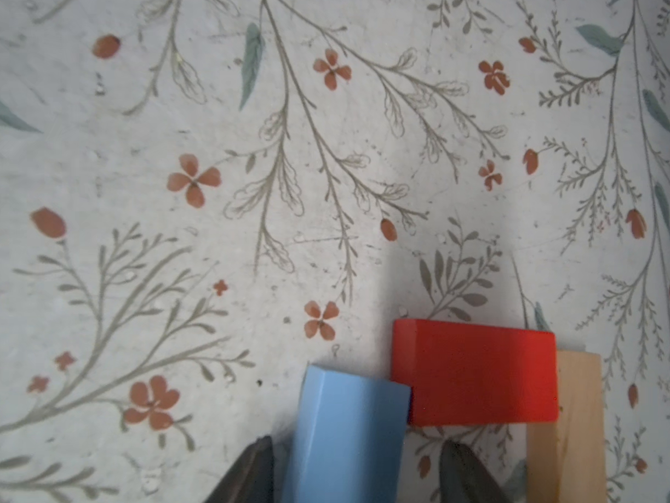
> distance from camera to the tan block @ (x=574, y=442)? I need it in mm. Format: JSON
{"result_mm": 125}
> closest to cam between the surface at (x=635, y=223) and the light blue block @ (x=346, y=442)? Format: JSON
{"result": "light blue block @ (x=346, y=442)"}
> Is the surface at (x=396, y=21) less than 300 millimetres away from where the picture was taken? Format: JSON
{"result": true}
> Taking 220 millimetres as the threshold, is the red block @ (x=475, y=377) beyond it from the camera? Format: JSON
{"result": false}
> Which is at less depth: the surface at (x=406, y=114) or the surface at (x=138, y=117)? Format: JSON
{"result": "surface at (x=138, y=117)"}
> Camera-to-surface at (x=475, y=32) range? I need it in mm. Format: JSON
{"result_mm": 162}
